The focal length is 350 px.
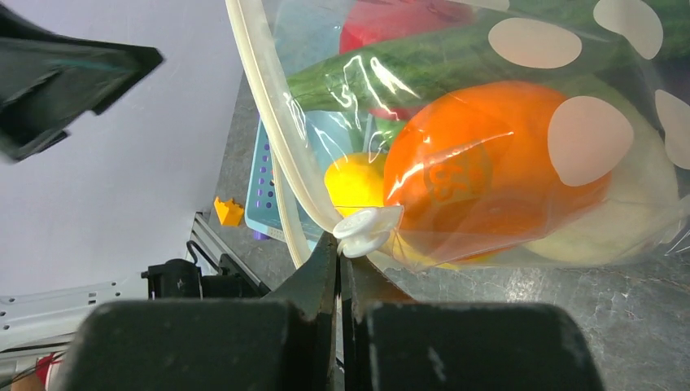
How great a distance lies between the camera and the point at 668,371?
0.664 feet

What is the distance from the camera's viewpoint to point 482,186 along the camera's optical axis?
0.128 m

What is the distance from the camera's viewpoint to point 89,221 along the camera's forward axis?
2.315ft

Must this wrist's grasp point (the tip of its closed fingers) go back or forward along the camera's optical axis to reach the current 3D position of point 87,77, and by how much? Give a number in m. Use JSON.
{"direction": "forward", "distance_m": 0.056}

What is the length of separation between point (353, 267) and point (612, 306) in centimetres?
21.6

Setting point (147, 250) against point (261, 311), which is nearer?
point (261, 311)

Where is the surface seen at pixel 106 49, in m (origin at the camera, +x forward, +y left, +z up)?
(0.208, 0.141, 0.088)

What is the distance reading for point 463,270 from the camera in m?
0.307

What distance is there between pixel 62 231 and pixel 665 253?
0.883 metres

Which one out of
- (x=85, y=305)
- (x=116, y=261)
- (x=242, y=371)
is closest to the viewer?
(x=242, y=371)

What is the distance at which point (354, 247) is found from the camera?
0.111 metres

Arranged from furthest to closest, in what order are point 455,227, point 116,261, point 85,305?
1. point 116,261
2. point 85,305
3. point 455,227

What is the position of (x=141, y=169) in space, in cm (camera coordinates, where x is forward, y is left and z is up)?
(73.6, 42.4, 5.8)

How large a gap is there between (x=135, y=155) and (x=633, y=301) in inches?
31.73

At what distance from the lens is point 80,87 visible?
0.205m

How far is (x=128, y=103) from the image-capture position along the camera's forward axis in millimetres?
688

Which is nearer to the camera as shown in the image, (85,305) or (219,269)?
(85,305)

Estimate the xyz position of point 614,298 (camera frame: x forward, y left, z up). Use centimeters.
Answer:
(22.4, -17.5, -6.5)

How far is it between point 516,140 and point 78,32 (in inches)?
30.20

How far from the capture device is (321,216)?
122 mm

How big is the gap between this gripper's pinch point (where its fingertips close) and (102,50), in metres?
0.184

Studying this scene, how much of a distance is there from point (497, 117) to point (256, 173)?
36.3cm

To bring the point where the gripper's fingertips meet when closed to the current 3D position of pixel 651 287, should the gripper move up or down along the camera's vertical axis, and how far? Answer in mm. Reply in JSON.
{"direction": "down", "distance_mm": 39}

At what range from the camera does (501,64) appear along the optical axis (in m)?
0.141

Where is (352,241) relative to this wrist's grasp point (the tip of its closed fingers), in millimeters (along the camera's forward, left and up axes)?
(-37, -5, 3)

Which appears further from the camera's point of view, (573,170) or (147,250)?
(147,250)

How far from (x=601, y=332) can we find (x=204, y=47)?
79.8 cm
